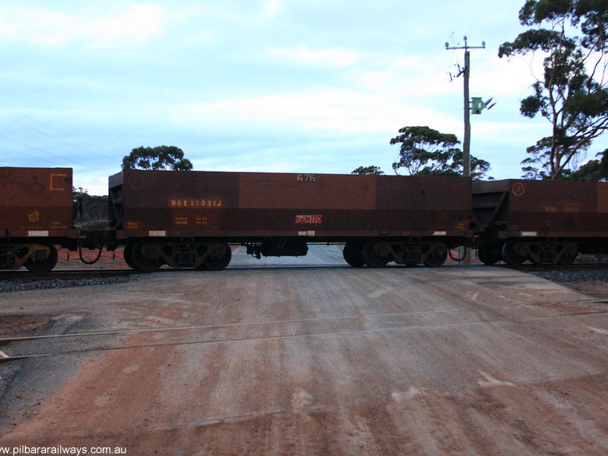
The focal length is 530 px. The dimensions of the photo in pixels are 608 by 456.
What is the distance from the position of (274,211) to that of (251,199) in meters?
0.80

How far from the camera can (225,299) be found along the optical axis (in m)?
9.91

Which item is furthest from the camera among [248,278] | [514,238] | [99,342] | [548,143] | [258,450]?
[548,143]

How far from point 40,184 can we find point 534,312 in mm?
12781

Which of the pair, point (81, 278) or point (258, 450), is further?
point (81, 278)

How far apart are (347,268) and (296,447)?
12.9 metres

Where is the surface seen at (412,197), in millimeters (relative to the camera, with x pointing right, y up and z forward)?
(3496, 992, 17088)

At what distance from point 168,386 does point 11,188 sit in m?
11.5

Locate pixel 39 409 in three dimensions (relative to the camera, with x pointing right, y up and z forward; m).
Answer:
(-2.44, -1.67, 4.90)

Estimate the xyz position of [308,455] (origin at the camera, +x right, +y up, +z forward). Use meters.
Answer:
(0.04, -1.79, 4.16)

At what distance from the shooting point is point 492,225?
59.4 ft

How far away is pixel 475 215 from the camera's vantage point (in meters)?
19.0

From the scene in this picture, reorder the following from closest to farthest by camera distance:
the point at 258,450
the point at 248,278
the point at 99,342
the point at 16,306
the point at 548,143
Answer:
the point at 258,450, the point at 99,342, the point at 16,306, the point at 248,278, the point at 548,143

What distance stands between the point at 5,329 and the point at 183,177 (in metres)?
8.49

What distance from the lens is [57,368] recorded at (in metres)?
5.93

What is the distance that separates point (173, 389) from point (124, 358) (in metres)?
1.19

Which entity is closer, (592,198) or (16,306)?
(16,306)

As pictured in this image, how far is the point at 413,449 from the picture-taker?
428 centimetres

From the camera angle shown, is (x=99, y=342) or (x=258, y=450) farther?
(x=99, y=342)

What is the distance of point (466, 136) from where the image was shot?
24.4 metres

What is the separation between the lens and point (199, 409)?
4944mm

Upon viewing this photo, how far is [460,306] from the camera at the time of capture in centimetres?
932

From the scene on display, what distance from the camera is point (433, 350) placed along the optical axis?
22.1ft
